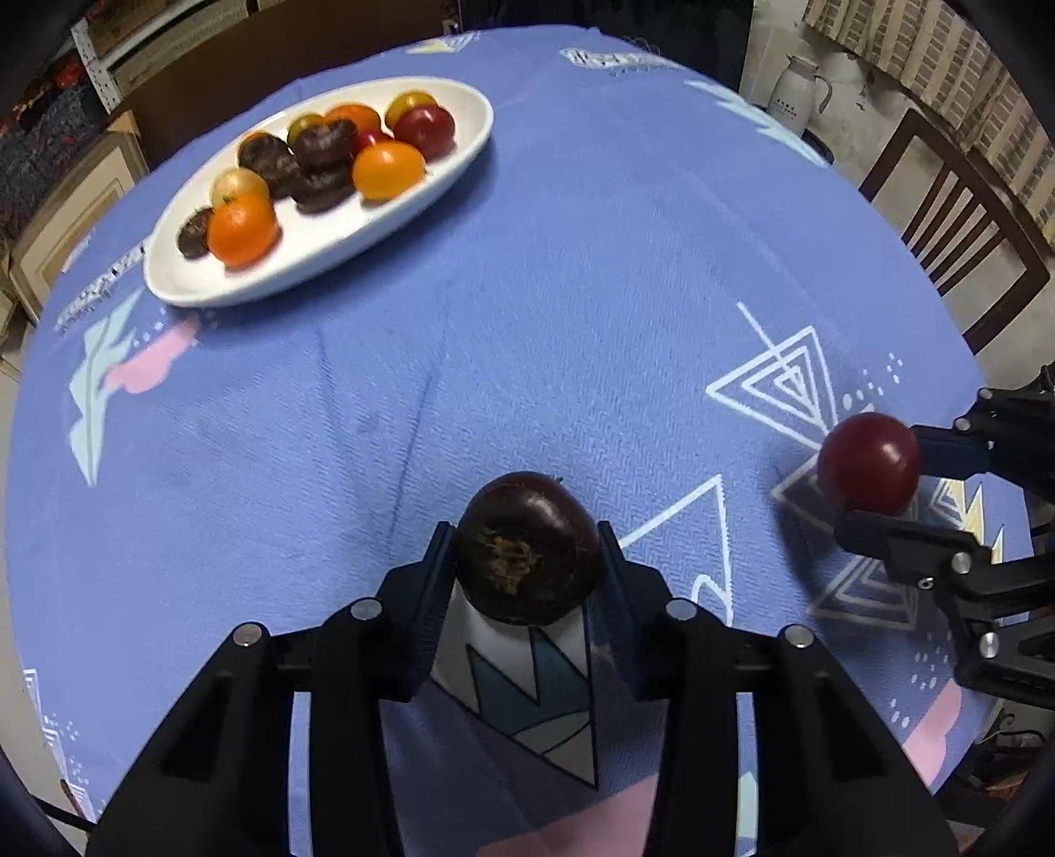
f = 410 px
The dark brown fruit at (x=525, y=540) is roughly 41 mm across.
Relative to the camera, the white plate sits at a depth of 148 mm.
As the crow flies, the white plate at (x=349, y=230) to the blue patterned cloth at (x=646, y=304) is 137 mm.
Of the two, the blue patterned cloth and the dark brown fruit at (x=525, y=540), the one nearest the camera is the dark brown fruit.
